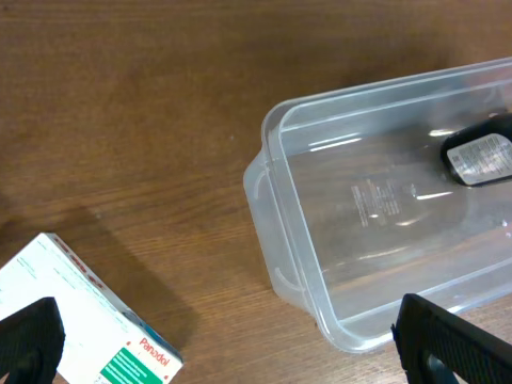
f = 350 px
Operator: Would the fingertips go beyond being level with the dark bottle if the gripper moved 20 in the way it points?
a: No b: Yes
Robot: b
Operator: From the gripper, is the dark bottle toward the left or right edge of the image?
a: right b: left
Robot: a
